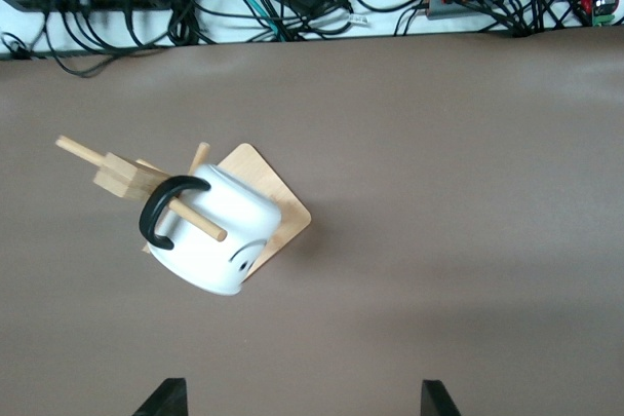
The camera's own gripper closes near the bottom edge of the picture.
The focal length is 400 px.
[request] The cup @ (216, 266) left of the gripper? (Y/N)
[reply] Y
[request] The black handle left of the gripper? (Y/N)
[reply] Y
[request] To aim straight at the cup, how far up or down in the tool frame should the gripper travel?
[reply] Up: 3.4 cm
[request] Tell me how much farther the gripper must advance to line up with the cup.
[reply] 17.4 cm
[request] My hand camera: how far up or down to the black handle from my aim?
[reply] Up: 10.0 cm
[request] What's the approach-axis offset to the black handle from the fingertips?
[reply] 15.0 cm
